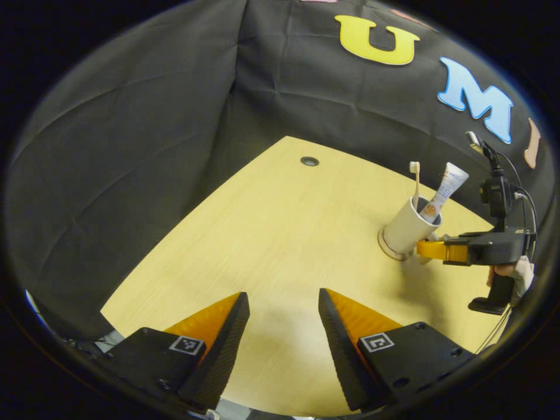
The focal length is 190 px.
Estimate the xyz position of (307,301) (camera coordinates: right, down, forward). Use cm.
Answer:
(4.4, 16.6, 26.3)

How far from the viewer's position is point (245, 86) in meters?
0.677

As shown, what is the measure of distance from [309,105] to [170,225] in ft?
2.951

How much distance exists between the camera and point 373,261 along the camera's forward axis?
0.327 meters

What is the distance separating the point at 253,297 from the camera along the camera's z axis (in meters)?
0.261

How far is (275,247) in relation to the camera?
0.334 meters

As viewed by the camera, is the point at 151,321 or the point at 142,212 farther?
the point at 142,212

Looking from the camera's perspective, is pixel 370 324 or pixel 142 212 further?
pixel 142 212

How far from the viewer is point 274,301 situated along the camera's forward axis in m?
0.258

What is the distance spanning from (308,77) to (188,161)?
2.185 feet

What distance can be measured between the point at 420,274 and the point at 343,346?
378 millimetres

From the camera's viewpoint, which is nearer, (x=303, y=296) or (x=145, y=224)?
(x=303, y=296)

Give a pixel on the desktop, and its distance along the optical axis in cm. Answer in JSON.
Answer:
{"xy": [276, 245], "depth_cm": 33.9}

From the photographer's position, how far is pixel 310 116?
66.1 cm

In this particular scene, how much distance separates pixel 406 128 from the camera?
0.511 metres

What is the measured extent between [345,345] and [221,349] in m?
0.062

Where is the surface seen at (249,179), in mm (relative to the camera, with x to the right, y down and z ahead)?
(-78, -87, 467)

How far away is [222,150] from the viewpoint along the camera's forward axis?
94.0cm

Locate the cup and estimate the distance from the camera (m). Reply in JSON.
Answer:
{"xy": [405, 228], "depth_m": 0.290}

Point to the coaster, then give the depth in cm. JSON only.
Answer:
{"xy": [386, 250], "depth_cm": 33.5}
